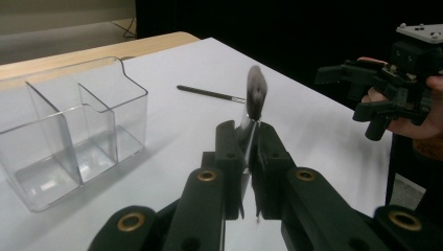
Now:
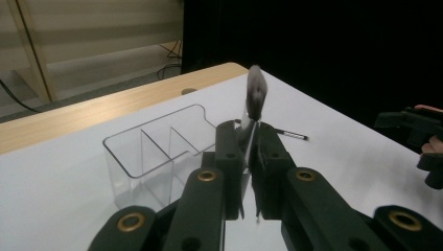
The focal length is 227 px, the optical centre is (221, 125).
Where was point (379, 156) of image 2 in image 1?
[326, 119]
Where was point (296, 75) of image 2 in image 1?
[255, 51]
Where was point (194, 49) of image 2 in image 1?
[150, 26]
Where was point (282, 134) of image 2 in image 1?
[229, 100]
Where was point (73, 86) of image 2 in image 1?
hidden
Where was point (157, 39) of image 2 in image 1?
[108, 15]
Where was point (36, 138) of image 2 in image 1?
out of view
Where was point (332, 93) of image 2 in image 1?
[290, 68]
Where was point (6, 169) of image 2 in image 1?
out of view
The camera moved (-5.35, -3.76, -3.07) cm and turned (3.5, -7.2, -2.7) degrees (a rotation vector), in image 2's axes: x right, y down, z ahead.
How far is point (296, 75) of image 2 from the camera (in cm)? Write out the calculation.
Same point in image 1: (255, 51)
Lens distortion: small
With the camera's turn undone = (255, 51) rotated by (-3.5, 7.2, 2.7) degrees = (287, 67)
Disparity in x = 287 - 296 = -9 px, too small to triangulate
Depth by eye ≈ 115.5 cm
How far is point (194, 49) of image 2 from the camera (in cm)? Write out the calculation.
Same point in image 1: (150, 26)
Lens distortion: small
With the camera's turn undone = (150, 26) rotated by (-3.5, 7.2, 2.7) degrees = (186, 42)
Disparity in x = 186 - 194 = -8 px, too small to triangulate
Depth by eye ≈ 146.0 cm
